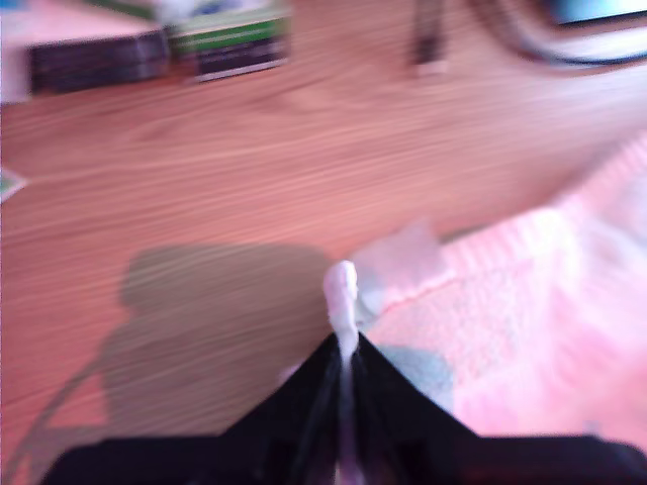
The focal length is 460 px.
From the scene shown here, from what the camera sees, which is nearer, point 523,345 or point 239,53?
point 523,345

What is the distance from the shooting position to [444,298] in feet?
0.601

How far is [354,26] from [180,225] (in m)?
0.151

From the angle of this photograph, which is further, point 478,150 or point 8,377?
point 478,150

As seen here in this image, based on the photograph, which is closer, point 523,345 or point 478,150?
point 523,345

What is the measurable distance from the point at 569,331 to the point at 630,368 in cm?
2.7

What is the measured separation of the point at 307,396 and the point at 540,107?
0.702 ft

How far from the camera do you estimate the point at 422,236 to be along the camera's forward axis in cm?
20.1

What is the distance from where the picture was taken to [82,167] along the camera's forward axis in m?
0.205

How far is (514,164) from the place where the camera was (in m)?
0.224

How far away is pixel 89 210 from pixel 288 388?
0.144 meters

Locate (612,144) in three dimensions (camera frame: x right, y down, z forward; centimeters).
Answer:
(14.3, -5.3, 23.4)

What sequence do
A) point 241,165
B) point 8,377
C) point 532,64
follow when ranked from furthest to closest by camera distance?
point 532,64, point 241,165, point 8,377

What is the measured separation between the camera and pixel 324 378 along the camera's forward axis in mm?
102

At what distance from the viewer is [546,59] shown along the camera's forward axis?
0.256 metres

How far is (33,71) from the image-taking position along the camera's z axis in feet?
0.665

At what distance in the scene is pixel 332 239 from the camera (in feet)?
0.654

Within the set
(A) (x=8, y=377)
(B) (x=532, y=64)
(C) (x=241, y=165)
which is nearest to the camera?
(A) (x=8, y=377)

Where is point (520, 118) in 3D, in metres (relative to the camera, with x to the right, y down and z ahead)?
(0.098, -0.067, 0.237)

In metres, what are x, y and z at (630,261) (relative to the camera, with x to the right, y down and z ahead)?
(0.132, 0.006, 0.202)

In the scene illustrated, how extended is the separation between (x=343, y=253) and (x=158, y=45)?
12.6 cm

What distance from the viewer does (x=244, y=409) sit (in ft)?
0.549

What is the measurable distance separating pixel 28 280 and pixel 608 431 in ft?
0.756
